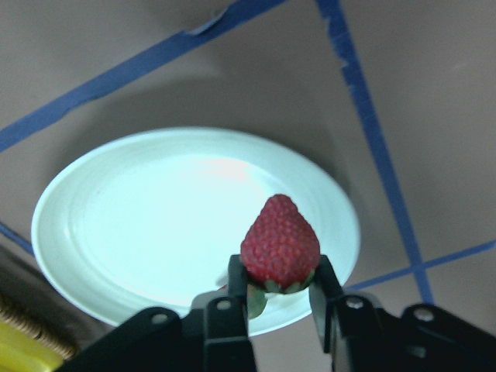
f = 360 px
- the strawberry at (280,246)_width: 2.8 cm
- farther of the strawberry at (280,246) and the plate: the plate
